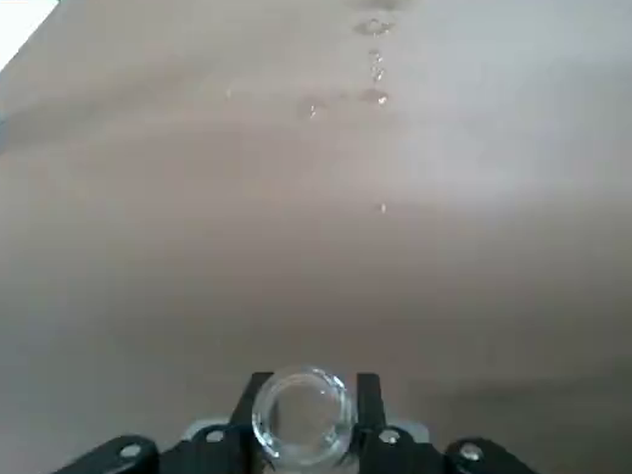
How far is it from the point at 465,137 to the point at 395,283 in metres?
0.149

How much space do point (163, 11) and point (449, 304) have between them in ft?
1.507

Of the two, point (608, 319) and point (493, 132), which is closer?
point (608, 319)

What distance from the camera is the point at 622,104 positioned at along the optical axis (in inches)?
14.64

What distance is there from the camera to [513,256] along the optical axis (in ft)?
0.925

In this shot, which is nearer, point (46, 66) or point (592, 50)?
point (592, 50)

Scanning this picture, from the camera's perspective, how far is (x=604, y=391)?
0.736 feet

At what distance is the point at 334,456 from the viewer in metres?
0.117

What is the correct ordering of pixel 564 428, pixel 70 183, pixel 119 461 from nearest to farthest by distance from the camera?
pixel 119 461 → pixel 564 428 → pixel 70 183

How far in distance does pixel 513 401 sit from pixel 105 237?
264mm

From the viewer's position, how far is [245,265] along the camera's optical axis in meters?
0.293

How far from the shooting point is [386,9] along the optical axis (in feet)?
1.646

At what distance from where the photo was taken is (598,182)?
12.48 inches

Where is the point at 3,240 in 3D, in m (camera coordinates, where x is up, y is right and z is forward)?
(-0.003, -0.205, 0.320)

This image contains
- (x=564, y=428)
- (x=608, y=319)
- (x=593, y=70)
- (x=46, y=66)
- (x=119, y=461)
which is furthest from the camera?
(x=46, y=66)

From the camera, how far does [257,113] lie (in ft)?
1.292

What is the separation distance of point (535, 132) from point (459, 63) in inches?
4.33

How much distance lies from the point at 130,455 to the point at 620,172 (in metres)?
0.349

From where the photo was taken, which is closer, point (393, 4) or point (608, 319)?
point (608, 319)

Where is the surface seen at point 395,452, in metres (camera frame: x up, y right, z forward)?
(-0.047, 0.017, 0.100)

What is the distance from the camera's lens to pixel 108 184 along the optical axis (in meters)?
0.349

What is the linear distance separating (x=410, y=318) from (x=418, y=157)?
0.448 feet

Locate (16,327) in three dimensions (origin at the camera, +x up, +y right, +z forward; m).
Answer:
(-0.051, -0.170, 0.275)
